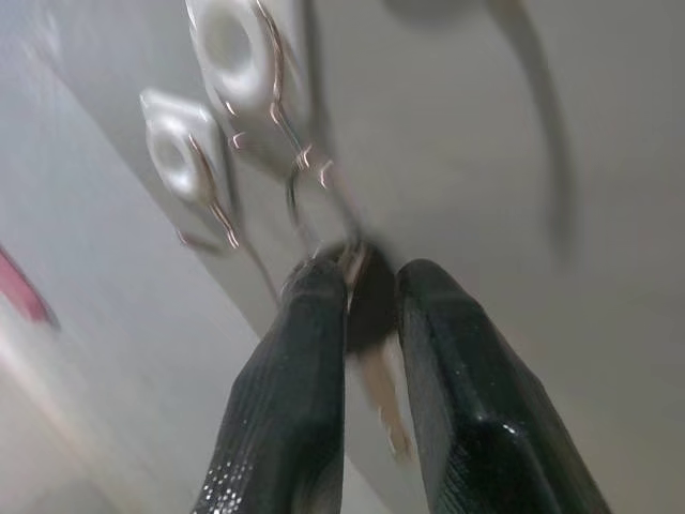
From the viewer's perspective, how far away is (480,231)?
0.101 m

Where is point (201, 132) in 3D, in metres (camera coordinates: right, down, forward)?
(-0.049, -0.041, 0.152)

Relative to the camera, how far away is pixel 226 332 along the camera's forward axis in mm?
236

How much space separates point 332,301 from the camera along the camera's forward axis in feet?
0.249

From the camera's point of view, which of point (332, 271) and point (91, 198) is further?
point (91, 198)

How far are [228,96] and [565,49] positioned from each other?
91mm

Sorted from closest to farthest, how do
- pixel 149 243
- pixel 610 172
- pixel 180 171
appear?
pixel 610 172
pixel 180 171
pixel 149 243

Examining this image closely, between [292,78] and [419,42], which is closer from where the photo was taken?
[419,42]

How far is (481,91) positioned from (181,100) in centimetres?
10.9

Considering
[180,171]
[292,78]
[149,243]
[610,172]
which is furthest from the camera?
[149,243]

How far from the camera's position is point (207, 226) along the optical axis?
0.189m

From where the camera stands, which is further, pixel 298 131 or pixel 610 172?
pixel 298 131

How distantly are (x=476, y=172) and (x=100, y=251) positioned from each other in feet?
1.004

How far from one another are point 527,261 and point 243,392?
6.8 cm

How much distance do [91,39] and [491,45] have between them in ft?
0.579

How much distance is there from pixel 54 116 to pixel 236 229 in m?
0.166

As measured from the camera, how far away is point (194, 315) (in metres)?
0.255

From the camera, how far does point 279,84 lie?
0.380 ft

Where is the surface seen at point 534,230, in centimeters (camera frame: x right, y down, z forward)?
(4.1, -0.4, 9.2)

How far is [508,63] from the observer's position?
8.0cm

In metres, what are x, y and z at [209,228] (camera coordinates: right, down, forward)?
(-0.057, -0.009, 0.189)

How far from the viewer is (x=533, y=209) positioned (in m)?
0.090

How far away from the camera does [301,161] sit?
0.413ft
